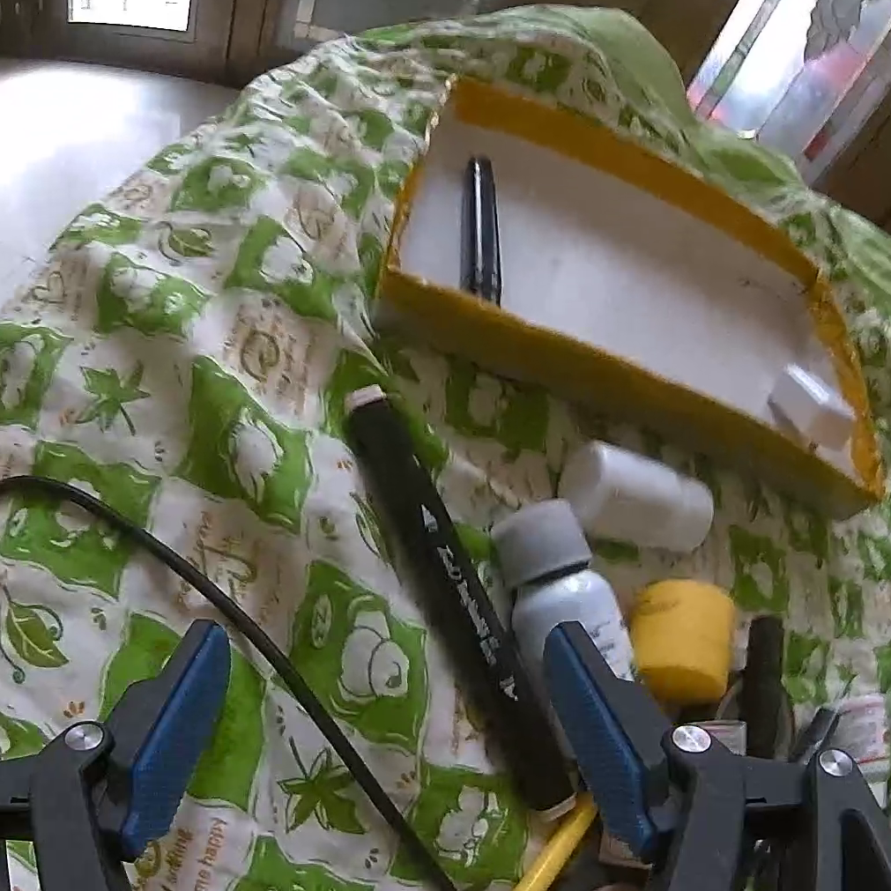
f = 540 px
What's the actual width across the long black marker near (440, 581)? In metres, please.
0.019 m
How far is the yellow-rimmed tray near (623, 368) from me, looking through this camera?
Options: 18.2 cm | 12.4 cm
18.2 cm
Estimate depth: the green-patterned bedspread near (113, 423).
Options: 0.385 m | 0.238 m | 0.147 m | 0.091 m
0.147 m
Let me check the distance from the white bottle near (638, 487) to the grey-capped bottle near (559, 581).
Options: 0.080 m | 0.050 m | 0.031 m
0.050 m
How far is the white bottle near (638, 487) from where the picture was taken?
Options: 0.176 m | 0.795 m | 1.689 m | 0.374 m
0.176 m
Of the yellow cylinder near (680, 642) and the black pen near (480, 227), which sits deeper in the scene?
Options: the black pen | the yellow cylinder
the black pen
